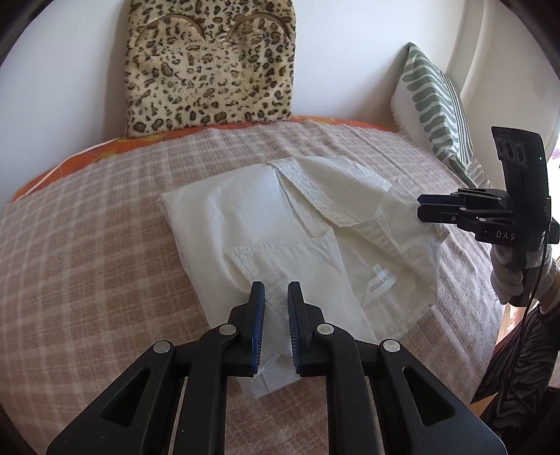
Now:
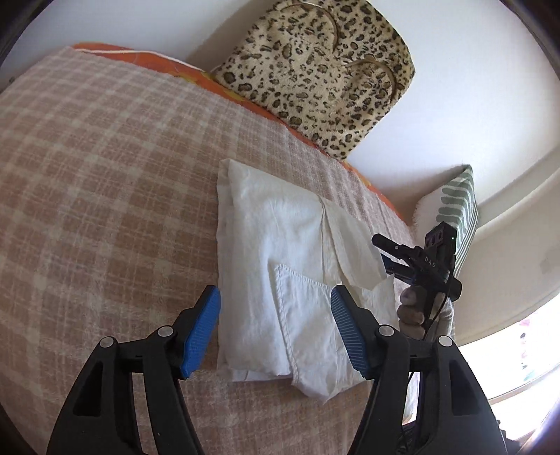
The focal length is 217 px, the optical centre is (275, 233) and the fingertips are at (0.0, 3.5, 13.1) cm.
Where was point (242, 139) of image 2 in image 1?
[175, 168]
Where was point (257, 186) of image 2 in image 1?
[190, 197]
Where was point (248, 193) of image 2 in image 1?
[183, 209]
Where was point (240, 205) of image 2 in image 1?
[179, 225]
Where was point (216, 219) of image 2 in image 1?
[177, 254]
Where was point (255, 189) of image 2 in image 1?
[189, 201]
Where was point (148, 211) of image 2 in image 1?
[121, 287]
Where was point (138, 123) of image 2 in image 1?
[84, 222]
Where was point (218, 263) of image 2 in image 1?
[196, 293]
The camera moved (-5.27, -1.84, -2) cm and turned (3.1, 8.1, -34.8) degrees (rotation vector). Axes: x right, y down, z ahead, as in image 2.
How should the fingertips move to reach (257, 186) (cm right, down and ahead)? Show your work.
In image 1: (190, 197)
Lens distortion: small
Without the rotation = (190, 197) rotated by (-3.1, -8.1, 34.8) degrees = (191, 154)
Parallax in x = 191 - 257 = -66 px
Pixels from centre = 191 - 275 = -84 px
Depth = (focal length * move right - pixels from centre * move ahead) / parallax = (217 * (-5.27) - (-84) * (-2)) / (-66) = (-1143.59 - 168) / (-66) = -1311.59 / (-66) = 19.9 cm
Right of the camera = (x - centre x) * depth / focal length = (257 - 275) * 19.9 / 217 = -1.7 cm
Down from the camera = (y - centre y) * depth / focal length = (186 - 233) * 19.9 / 217 = -4.3 cm
Offset = (right, down, depth) - fingertips = (-1.7, -4.3, 19.9) - (0.0, 3.5, 13.1) = (-1.7, -7.8, 6.8) cm
Between the fingers? no
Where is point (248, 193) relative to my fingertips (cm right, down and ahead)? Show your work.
In image 1: (183, 209)
Lens distortion: small
Without the rotation = (183, 209) rotated by (-3.1, -8.1, 34.8) degrees = (177, 159)
Parallax in x = 177 - 248 = -71 px
Pixels from centre = 177 - 275 = -98 px
Depth = (focal length * move right - pixels from centre * move ahead) / parallax = (217 * (-5.27) - (-98) * (-2)) / (-71) = (-1143.59 - 196) / (-71) = -1339.59 / (-71) = 18.9 cm
Right of the camera = (x - centre x) * depth / focal length = (248 - 275) * 18.9 / 217 = -2.4 cm
Down from the camera = (y - centre y) * depth / focal length = (193 - 233) * 18.9 / 217 = -3.5 cm
Offset = (right, down, depth) - fingertips = (-2.4, -3.5, 18.9) - (0.0, 3.5, 13.1) = (-2.4, -7.0, 5.8) cm
Between the fingers? no
